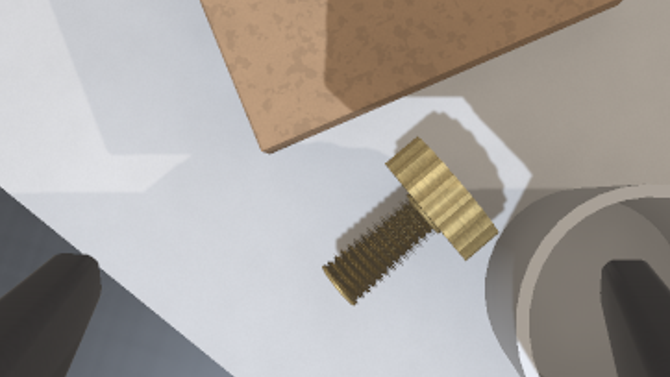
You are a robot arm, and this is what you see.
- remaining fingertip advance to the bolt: 152 millimetres.
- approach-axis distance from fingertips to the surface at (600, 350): 154 millimetres.
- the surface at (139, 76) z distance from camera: 329 millimetres.
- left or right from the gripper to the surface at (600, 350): Right.
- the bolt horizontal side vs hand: Right.
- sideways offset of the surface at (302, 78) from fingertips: 28 millimetres to the left.
